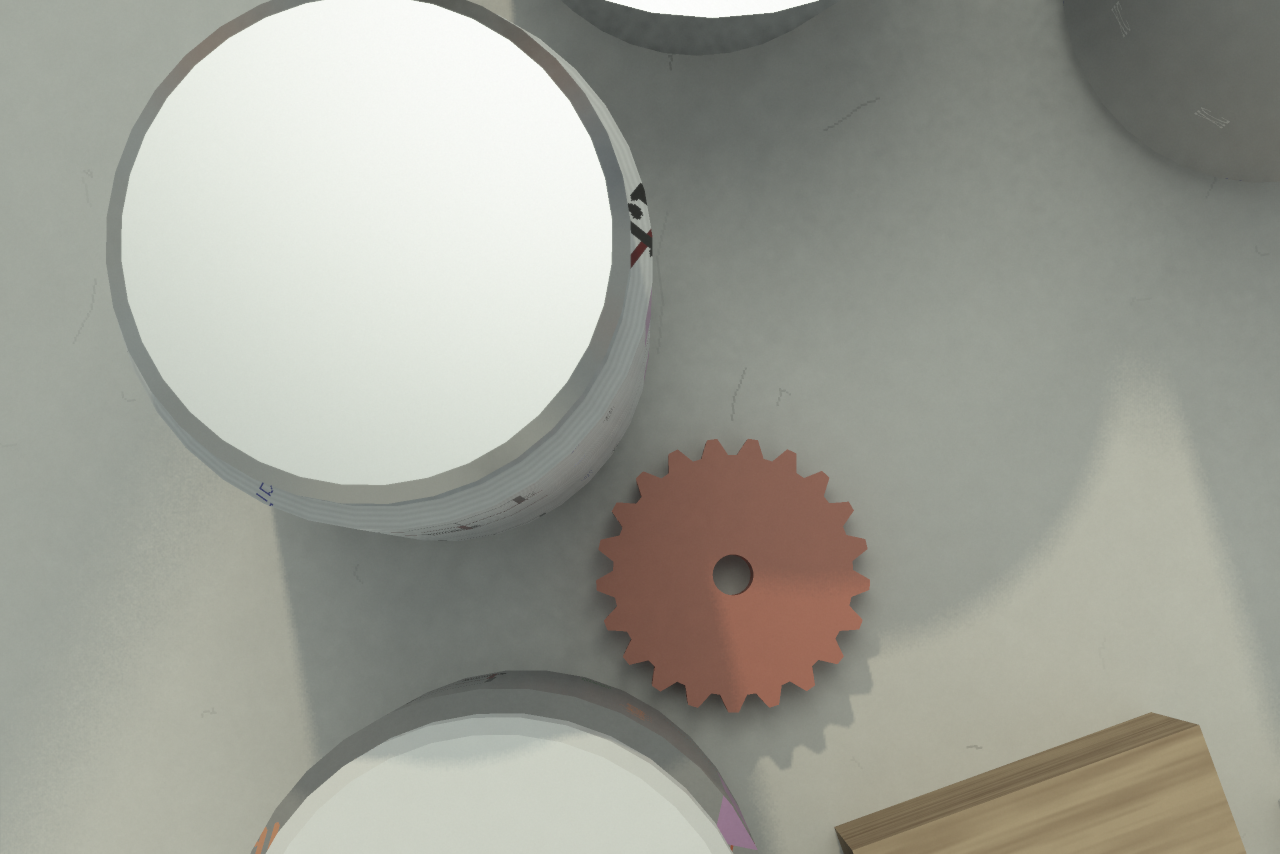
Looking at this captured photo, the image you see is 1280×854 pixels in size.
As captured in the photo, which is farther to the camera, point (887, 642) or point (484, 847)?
point (887, 642)

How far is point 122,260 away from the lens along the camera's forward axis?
33.9 cm

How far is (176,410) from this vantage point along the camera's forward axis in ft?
1.112

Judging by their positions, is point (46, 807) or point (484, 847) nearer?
point (484, 847)

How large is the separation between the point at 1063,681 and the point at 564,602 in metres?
0.077

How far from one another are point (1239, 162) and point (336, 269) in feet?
0.564

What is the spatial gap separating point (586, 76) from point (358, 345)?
0.153m

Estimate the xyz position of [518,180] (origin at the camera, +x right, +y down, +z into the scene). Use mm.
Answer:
(-13, -27, 339)

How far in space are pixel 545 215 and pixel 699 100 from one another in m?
0.148

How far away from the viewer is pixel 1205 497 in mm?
480

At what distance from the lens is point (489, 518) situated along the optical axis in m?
0.394

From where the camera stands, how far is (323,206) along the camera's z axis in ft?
1.112

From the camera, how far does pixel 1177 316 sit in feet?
1.579

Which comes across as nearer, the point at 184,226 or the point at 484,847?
the point at 184,226

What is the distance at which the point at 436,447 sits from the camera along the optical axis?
0.338 m

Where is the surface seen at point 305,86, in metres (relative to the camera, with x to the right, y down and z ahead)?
(-0.036, -0.037, 0.340)

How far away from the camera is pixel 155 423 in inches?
18.91
